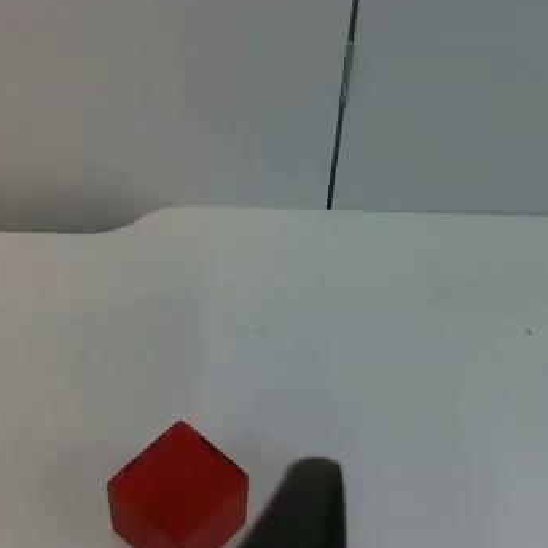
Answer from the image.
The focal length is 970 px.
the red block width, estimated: 65 mm.
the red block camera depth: 475 mm.
